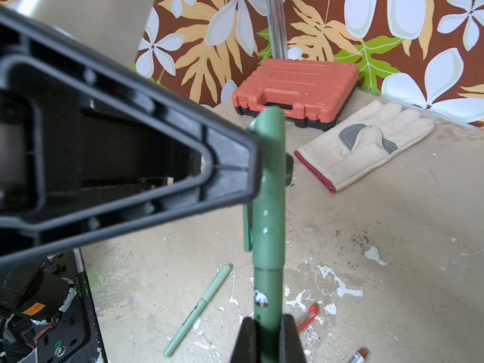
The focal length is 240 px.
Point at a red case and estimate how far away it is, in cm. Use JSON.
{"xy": [307, 86], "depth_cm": 53.4}
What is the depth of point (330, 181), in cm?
41.9
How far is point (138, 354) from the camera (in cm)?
33.0
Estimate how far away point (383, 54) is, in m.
0.536
